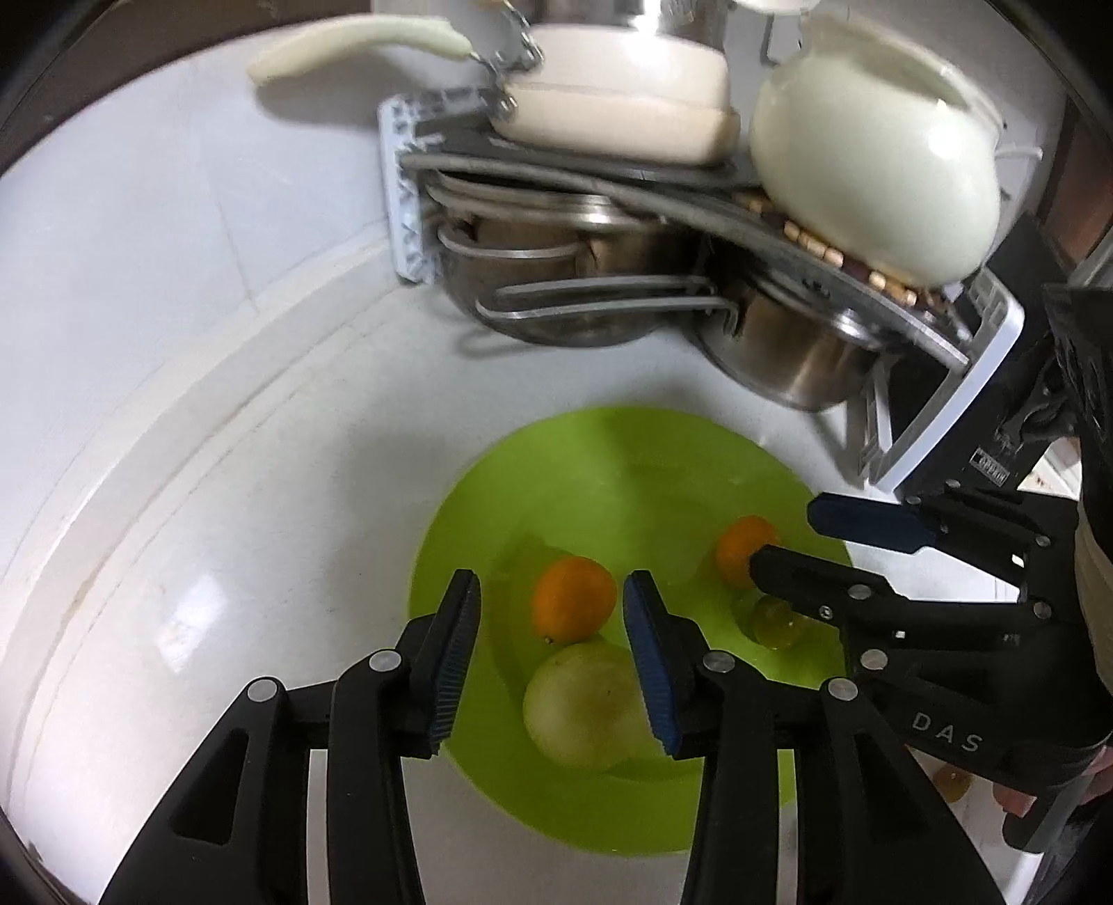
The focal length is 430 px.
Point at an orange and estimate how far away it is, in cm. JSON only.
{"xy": [574, 608], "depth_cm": 15.6}
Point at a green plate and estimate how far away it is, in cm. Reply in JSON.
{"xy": [613, 459], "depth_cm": 22.5}
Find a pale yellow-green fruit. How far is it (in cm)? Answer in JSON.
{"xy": [580, 703], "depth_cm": 12.2}
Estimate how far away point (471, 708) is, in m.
0.145
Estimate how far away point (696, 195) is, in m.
0.185
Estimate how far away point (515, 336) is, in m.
0.294
